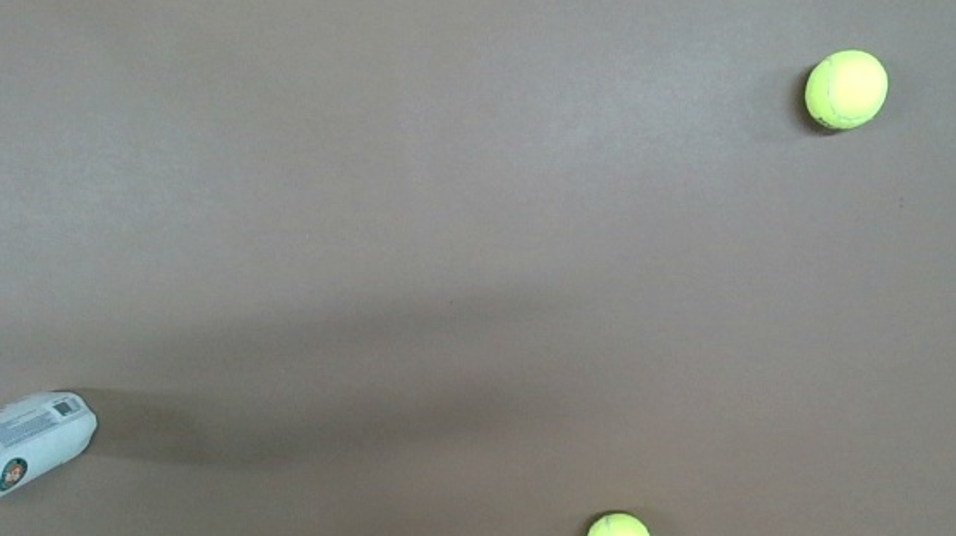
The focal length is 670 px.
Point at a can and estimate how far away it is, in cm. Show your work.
Position in the image: (43, 437)
Opposite edges: (18, 400), (54, 467)
Span in the image = sqrt((54 - 18)^2 + (467 - 400)^2) = 76 px
Actual span: about 7.5 cm
Distance = focal length * actual span / span in the image = 670 * 7.5 / 76 = 66.1 cm
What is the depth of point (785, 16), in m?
0.60
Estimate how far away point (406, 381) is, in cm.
68.0
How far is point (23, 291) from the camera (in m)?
0.67
